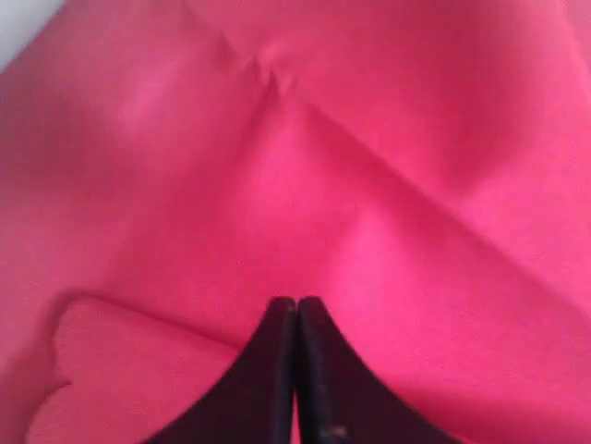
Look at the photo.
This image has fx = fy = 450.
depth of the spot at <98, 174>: 18.5 cm
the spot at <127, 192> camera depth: 18.5 cm
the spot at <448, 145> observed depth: 19.2 cm
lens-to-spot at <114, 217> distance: 18.4 cm
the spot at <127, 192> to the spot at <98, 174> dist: 1.4 cm
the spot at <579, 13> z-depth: 19.7 cm
